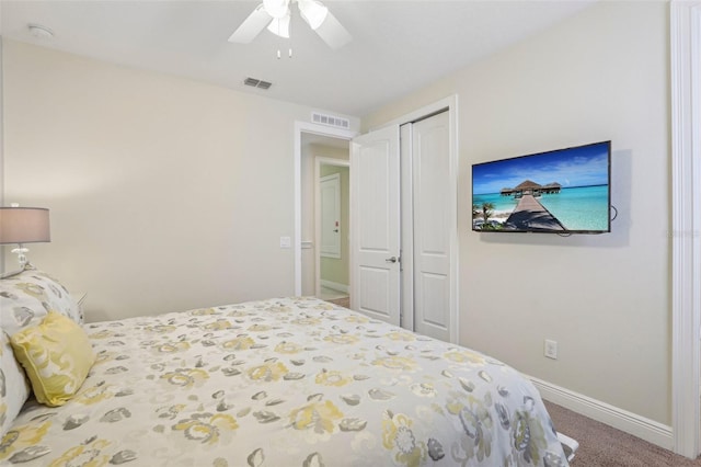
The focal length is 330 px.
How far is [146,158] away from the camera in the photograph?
282cm

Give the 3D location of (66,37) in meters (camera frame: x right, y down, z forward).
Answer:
(-1.99, -1.37, 2.31)

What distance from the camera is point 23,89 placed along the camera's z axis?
236 cm

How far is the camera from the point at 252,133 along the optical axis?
336cm

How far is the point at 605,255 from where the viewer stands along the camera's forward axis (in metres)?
2.03

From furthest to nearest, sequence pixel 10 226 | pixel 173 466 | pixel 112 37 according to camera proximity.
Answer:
pixel 112 37, pixel 10 226, pixel 173 466

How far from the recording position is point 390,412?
941mm

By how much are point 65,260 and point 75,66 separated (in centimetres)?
149

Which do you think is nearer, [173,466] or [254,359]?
[173,466]

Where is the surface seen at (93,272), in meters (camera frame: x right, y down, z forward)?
(-2.02, 0.31, 2.59)

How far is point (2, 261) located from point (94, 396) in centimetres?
205

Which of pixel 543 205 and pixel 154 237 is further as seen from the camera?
pixel 154 237

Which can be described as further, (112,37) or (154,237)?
(154,237)

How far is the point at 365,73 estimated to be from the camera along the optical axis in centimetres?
293

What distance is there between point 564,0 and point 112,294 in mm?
3816

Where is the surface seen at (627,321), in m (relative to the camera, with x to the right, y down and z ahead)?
(1.63, 0.52, 1.95)

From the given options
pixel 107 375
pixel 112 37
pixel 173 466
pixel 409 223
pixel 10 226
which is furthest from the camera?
pixel 409 223

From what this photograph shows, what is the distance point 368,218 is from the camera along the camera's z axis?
383 cm

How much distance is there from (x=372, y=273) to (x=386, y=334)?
2.16 m

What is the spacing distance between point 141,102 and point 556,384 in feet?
12.7

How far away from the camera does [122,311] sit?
2695mm

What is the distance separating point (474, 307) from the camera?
9.21 ft

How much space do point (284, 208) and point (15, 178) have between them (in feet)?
6.76
